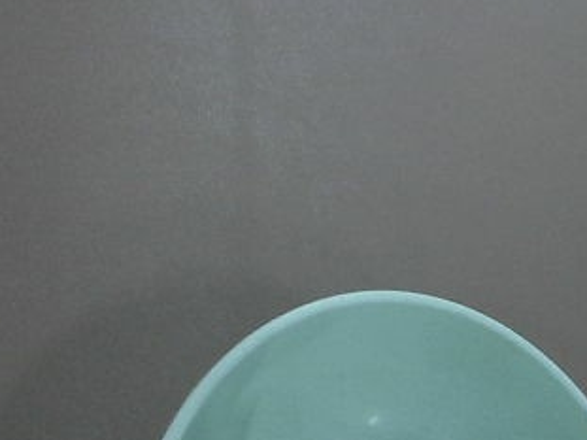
Input: Quick one: depth of the surface at x=555, y=65? In centimetres, please.
Output: The surface at x=555, y=65 sits about 37.0 cm away.
Input: depth of the surface at x=272, y=250
In centimetres, please.
Output: Maybe 27.6 cm.
Input: Depth check: which is nearer the camera, the surface at x=580, y=53 or the surface at x=418, y=229?
Output: Going with the surface at x=418, y=229.
Input: From where this photo was taken, how far away is the surface at x=374, y=84? In centimetres, please.
Output: I'd estimate 32.3 cm.
Input: I want to know how far the surface at x=514, y=36 is from the camera. In centimetres, please.
Output: The depth is 36.6 cm.
